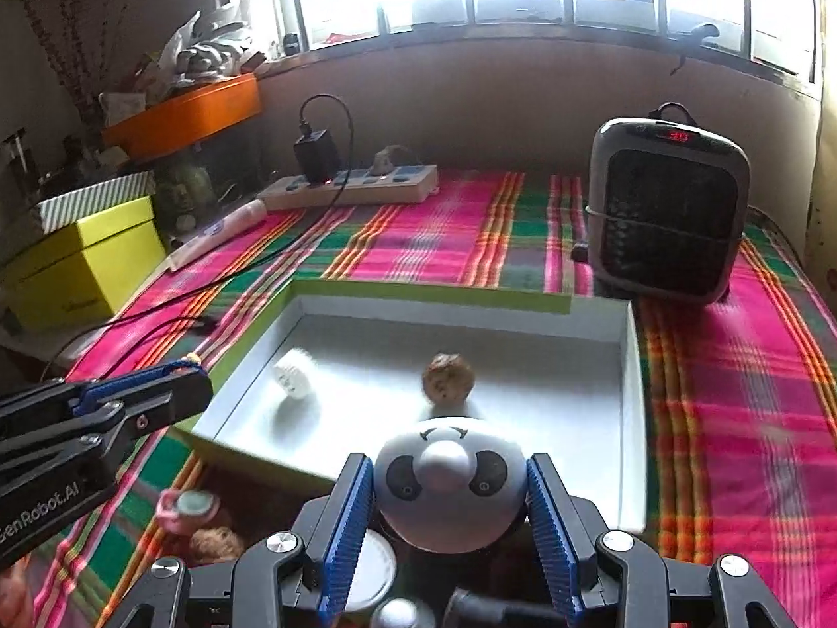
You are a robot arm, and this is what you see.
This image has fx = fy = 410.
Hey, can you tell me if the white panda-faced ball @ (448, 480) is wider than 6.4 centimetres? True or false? False.
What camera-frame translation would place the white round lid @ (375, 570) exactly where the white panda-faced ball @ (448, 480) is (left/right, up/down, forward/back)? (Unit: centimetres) 2.7 to the right, 4.8 up, 3.4 back
